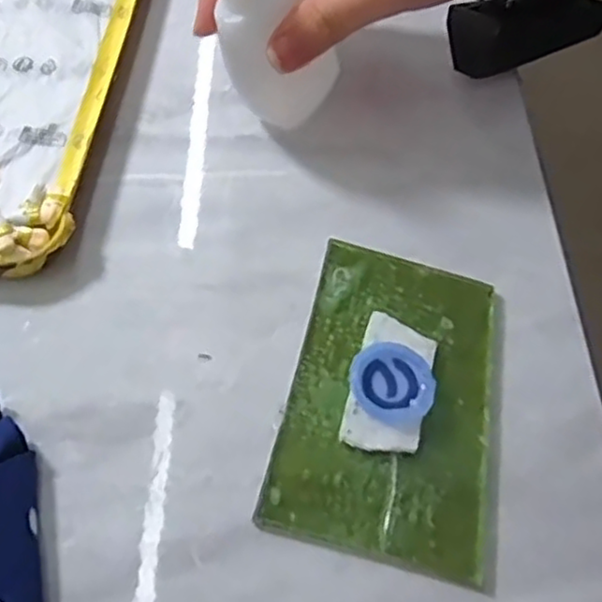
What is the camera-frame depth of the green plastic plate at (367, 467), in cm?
23.0
